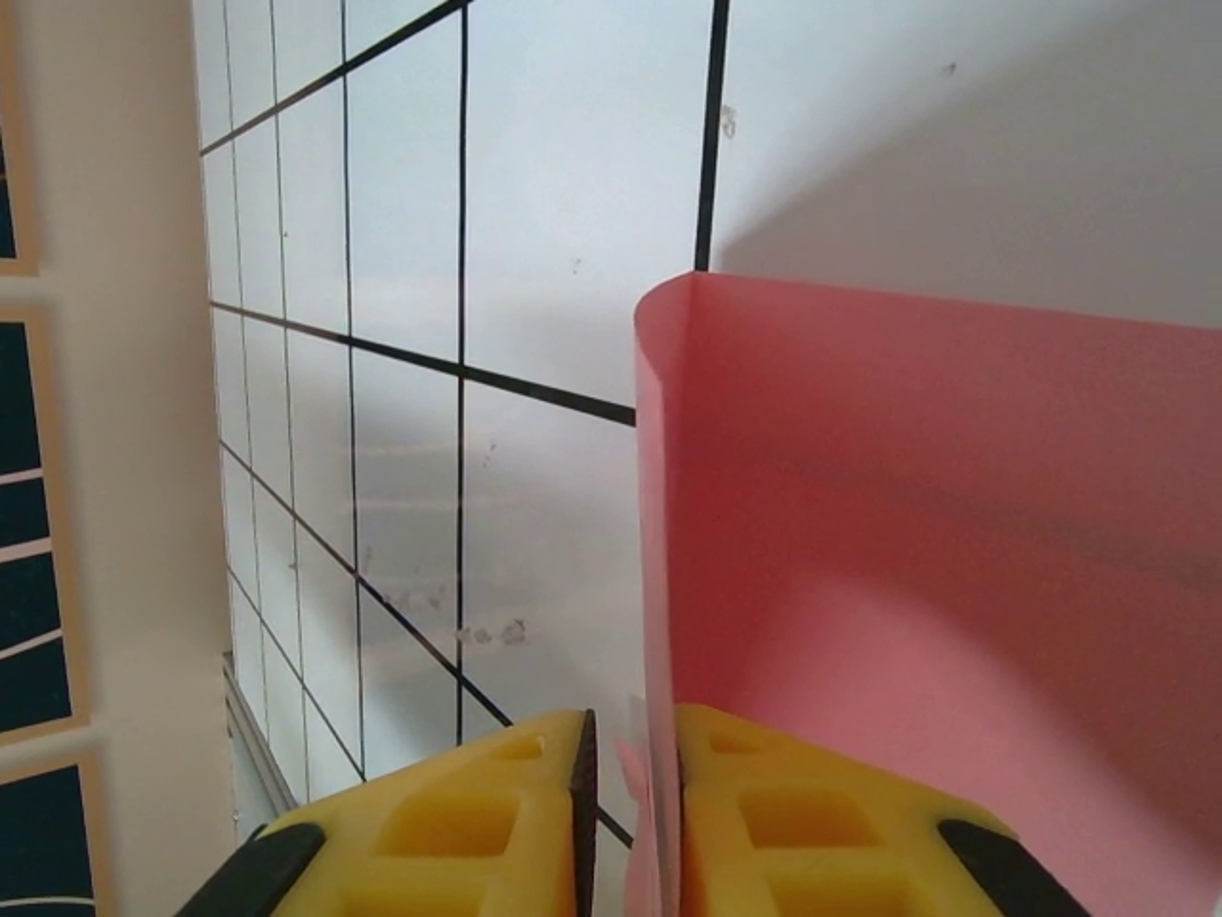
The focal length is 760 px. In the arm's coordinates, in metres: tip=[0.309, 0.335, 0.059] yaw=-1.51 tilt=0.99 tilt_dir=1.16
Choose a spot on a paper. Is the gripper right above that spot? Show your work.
Paper: pixel (917, 575)
Going straight down, the gripper lands at: (855, 667)
Gap right in the image ~ 0.011 m
Gap up in the image ~ 0.016 m
Image right, in the arm's axes = (cos(yaw), sin(yaw)) = (cos(-1.51), sin(-1.51)) = (0.061, -0.998)
Image up, in the arm's axes = (-sin(yaw), cos(yaw)) = (0.998, 0.061)
Move = gap right * image right + gap up * image up = 0.011 * (0.061, -0.998) + 0.016 * (0.998, 0.061) = (0.017, -0.010) m
Target = tip + move = (0.309, 0.335) + (0.017, -0.010) = (0.326, 0.325) m
Distance to move = sqrt(0.017**2 + (-0.010)**2) = 0.01972 m
Lined up (within 0.02 m)? 0.01972 < 0.02, so yes
